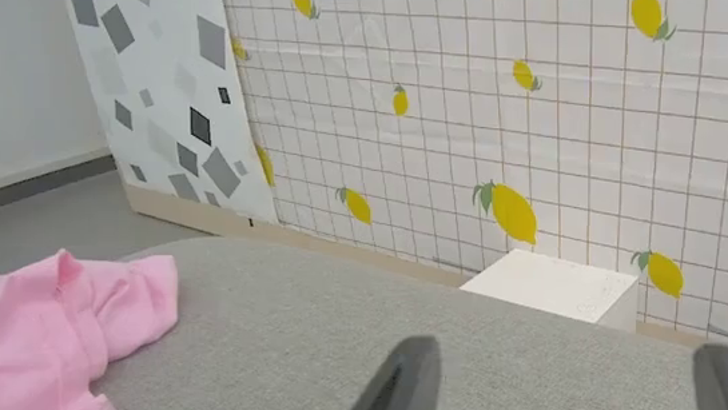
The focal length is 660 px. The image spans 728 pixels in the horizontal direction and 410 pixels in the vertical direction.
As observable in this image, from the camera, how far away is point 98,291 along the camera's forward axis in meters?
0.470

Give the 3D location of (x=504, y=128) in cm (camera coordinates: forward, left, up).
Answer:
(99.4, -20.9, 11.5)

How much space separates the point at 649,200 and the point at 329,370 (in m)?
0.619

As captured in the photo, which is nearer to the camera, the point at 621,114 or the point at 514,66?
the point at 621,114

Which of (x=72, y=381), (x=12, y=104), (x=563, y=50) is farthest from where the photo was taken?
(x=12, y=104)

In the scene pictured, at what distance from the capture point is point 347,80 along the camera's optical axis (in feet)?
3.890

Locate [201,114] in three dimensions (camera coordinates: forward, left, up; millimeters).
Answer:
(1500, 312, 176)

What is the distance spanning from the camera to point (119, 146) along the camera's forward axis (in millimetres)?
1776

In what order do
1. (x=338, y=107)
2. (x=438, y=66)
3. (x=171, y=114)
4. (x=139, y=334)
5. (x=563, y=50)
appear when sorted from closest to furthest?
(x=139, y=334)
(x=563, y=50)
(x=438, y=66)
(x=338, y=107)
(x=171, y=114)

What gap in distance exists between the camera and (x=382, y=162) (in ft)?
3.928

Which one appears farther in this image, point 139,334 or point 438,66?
point 438,66

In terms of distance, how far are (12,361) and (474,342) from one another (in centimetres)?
25.4

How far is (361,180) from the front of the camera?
4.117 ft

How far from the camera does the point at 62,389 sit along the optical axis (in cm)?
40.0

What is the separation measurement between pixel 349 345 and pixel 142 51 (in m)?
1.254

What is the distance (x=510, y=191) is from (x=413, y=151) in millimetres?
193

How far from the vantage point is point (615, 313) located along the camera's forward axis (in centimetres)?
85.7

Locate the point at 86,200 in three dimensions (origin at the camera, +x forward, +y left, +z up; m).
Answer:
(2.024, 0.716, -0.001)

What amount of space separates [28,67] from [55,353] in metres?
1.842

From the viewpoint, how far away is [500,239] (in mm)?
1076

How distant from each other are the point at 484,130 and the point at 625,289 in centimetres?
32.5

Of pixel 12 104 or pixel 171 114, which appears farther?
pixel 12 104

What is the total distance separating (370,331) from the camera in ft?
1.470
